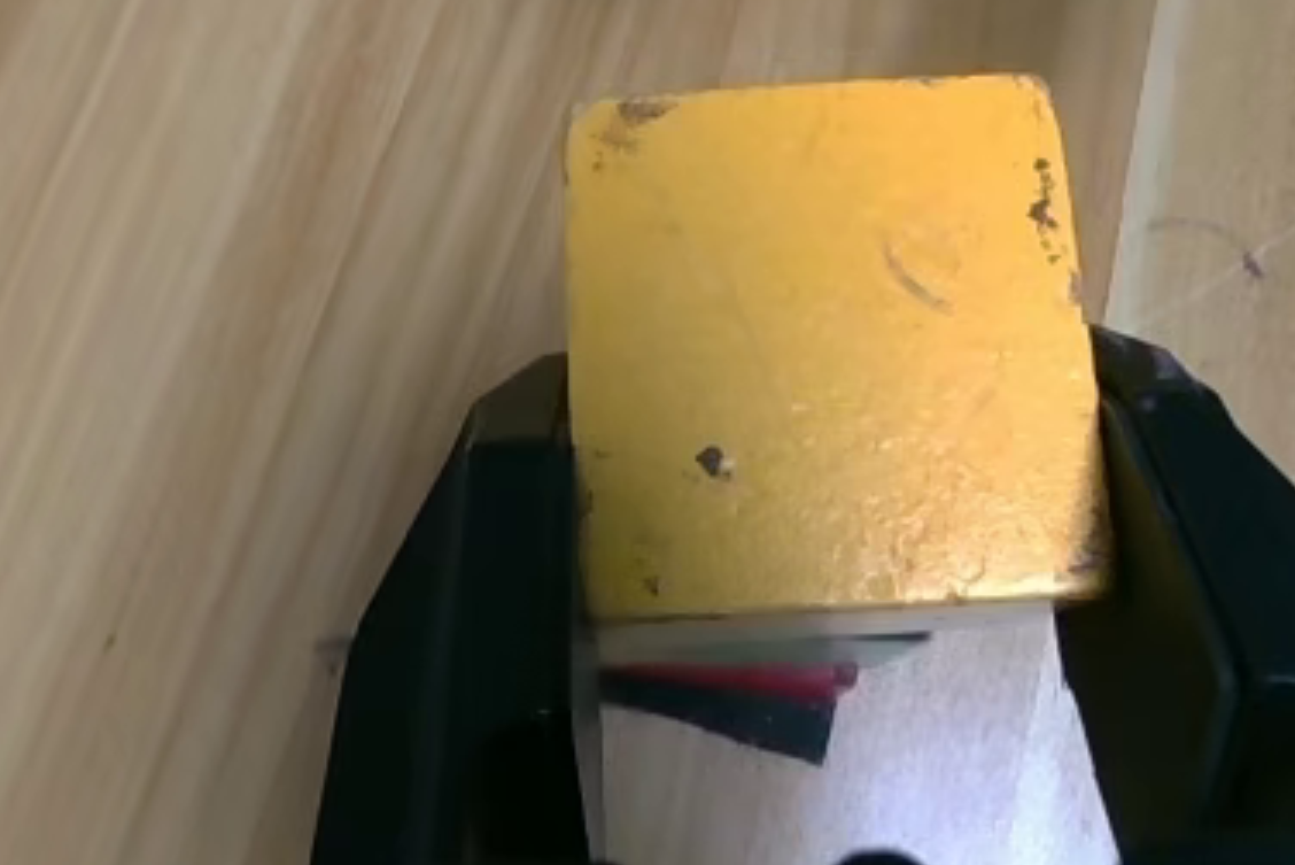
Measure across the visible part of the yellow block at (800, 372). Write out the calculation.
Physical span ≈ 4.0 cm
Opposite edges: (570, 387), (1092, 354)
Apparent span = √((1092 - 570)² + (387 - 354)²) = 523 px
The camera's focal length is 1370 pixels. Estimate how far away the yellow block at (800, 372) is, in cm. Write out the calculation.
Depth = focal length × physical span / apparent span = 1370 × 4.0 / 523 = 10.5 cm
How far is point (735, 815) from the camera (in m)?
0.224
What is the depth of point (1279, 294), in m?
0.251
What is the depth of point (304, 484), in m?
0.242
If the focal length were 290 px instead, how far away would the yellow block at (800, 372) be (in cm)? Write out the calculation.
Depth = focal length × physical span / apparent span = 290 × 4.0 / 523 = 2.2 cm
